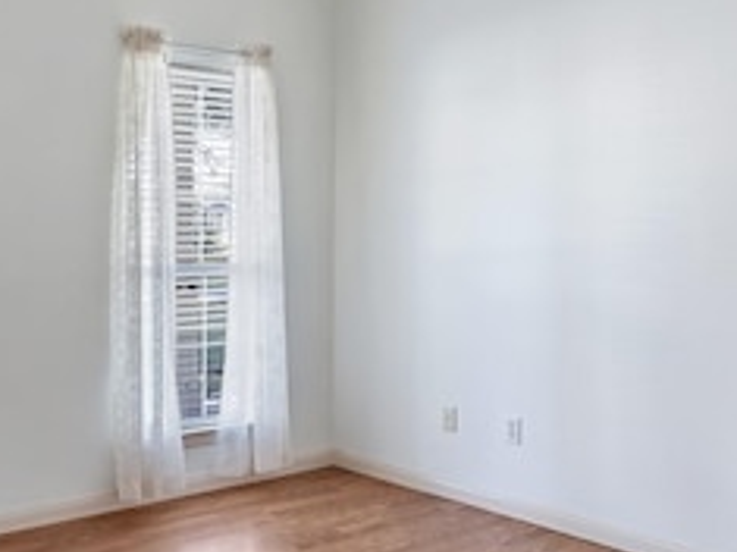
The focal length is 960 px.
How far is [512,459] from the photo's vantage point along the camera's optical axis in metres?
4.77

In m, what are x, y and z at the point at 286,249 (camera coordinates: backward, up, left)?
(-5.29, 0.15, 0.47)

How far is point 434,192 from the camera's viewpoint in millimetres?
5045

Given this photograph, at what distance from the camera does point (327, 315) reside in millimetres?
5535

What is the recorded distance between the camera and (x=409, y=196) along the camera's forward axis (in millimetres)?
5153

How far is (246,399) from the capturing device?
197 inches

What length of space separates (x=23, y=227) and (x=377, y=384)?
217 centimetres

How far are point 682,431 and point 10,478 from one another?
9.24 feet

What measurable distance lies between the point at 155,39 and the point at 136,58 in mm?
140

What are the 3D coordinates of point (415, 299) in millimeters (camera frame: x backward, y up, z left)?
(-5157, -115, -210)

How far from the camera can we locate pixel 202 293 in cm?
489

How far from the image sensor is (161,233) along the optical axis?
453 cm

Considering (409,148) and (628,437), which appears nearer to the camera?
(628,437)

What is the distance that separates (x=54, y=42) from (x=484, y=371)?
8.47 feet

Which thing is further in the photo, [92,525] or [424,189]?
[424,189]

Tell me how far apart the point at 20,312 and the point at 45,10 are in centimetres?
137

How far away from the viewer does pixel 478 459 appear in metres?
4.91

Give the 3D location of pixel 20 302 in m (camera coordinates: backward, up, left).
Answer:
(-4.09, -0.12, 1.56)

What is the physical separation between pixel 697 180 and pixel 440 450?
184 cm

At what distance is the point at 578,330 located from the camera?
14.8 feet
